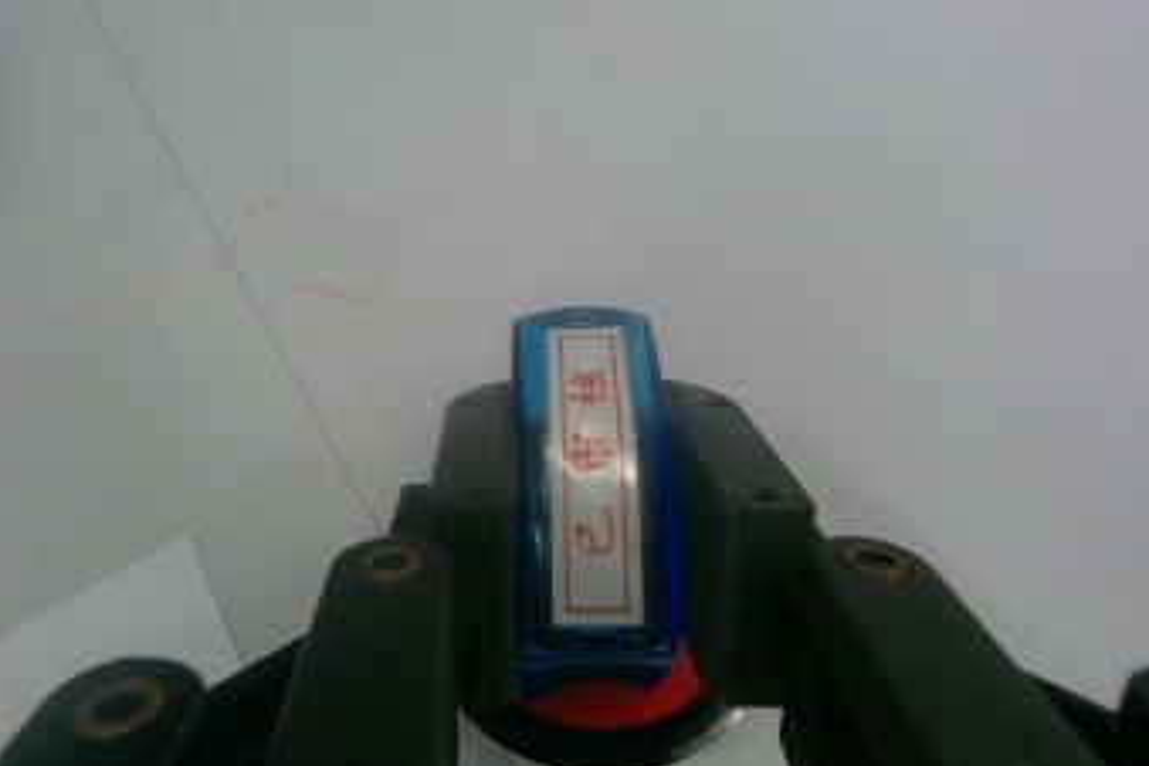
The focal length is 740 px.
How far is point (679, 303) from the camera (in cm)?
17.5
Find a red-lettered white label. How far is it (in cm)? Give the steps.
Position in the image: (588, 384)
Endpoints: (587, 329), (598, 623)
Size in the image = sqrt((598 - 587)^2 + (623 - 329)^2) = 294 px
True size: about 3.7 cm
Distance from the camera = focal length * true size / size in the image = 740 * 3.7 / 294 = 9.3 cm
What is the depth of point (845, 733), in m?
0.07
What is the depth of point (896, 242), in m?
0.18
